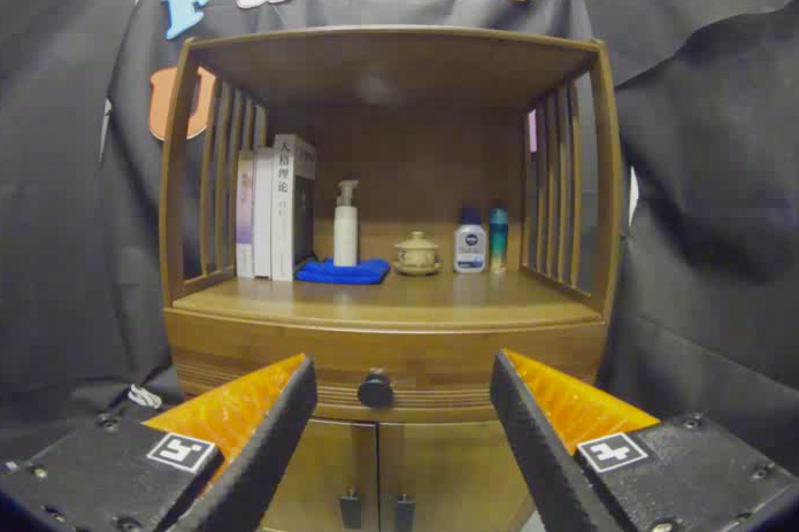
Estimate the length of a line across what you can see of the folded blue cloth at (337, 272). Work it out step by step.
Physical span ≈ 14.9 cm
Endpoints: (296, 272), (386, 272)
Span in the image = 386 - 296 = 90 px
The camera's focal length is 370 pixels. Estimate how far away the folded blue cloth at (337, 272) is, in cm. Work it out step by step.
Distance = focal length * physical span / span in the image = 370 * 14.9 / 90 = 61.3 cm
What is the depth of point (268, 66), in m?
0.468
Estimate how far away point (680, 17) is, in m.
0.601
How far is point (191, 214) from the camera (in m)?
0.941
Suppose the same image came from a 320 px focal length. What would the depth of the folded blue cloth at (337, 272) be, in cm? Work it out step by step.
Distance = focal length * physical span / span in the image = 320 * 14.9 / 90 = 53.0 cm
